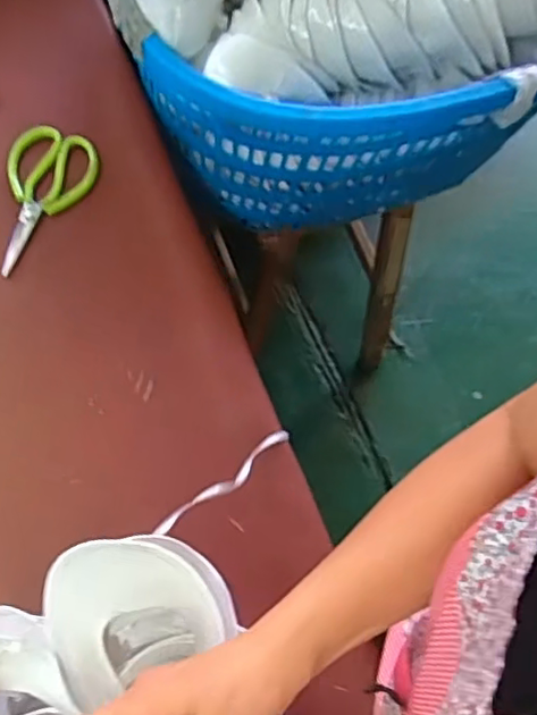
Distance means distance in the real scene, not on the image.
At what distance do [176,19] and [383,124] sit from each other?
9.30 inches

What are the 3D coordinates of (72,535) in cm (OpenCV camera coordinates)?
(-20.2, 18.5, 66.2)

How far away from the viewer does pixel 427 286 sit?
5.165ft

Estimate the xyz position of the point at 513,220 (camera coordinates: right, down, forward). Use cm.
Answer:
(48.6, -25.8, 163.4)

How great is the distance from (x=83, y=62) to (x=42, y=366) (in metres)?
0.41

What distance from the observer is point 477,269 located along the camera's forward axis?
1.61 metres

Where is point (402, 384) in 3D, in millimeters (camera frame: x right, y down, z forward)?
(258, 73, 1495)

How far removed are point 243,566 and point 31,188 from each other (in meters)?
0.49

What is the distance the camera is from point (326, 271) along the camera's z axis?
5.544 feet

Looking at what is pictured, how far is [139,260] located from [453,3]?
15.87 inches

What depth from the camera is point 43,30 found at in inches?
35.64

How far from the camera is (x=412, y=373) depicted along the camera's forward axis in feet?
4.97

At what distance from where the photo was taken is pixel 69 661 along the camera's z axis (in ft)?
1.45

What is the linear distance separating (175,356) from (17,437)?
189mm

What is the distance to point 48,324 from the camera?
0.73 m

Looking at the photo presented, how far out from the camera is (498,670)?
267 millimetres

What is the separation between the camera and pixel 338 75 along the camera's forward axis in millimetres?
831

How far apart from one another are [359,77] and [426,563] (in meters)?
0.59
